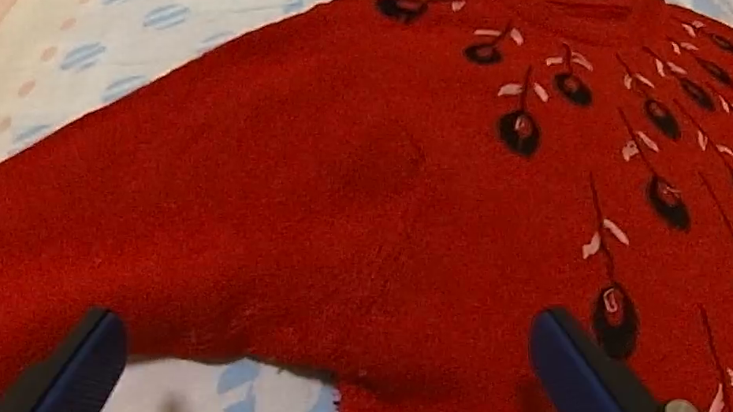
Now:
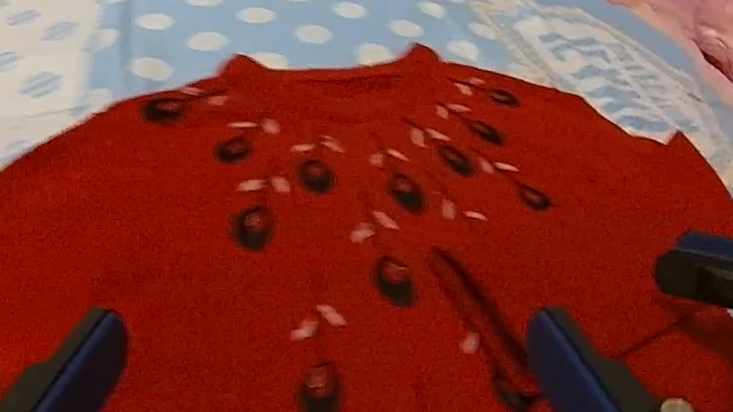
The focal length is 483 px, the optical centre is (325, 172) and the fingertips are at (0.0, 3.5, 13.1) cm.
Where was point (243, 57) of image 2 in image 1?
out of view
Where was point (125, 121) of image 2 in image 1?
[358, 14]
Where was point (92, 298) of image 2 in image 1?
[328, 195]
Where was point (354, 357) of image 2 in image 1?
[642, 281]
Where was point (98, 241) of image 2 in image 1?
[334, 134]
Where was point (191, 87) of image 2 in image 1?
out of view
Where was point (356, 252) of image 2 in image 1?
[627, 169]
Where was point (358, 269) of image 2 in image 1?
[632, 187]
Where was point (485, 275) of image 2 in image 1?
out of view
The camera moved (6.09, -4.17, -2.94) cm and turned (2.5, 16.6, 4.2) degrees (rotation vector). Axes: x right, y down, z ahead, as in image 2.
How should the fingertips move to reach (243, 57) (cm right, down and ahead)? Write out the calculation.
In image 1: out of view, so can't triangulate
Depth by eye ≈ 33.9 cm
Right of the camera ≈ -5.9 cm
Down from the camera ≈ -8.3 cm
Offset = (right, down, depth) - fingertips = (-5.9, -8.3, 33.9) - (0.0, 3.5, 13.1) = (-5.9, -11.8, 20.8) cm
Would closing now pinch that exact spot? no
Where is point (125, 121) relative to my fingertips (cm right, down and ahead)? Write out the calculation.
In image 1: (358, 14)
Lens distortion: small
With the camera's turn undone = (358, 14) rotated by (-2.5, -16.6, -4.2) degrees = (206, 37)
Parallax in y = 37 - 121 = -84 px
Pixels from centre = 37 - 172 = -135 px
Depth = (focal length × move down - pixels from centre × move ahead) / parallax = (483 × (-4.17) - (-135) × (-2.94)) / (-84) = (-2014.11 - 396.9) / (-84) = -2411.01 / (-84) = 28.7 cm
Right of the camera ≈ -12.7 cm
Down from the camera ≈ -3.2 cm
Offset = (right, down, depth) - fingertips = (-12.7, -3.2, 28.7) - (0.0, 3.5, 13.1) = (-12.7, -6.7, 15.6) cm
Would closing now pinch that exact spot? no
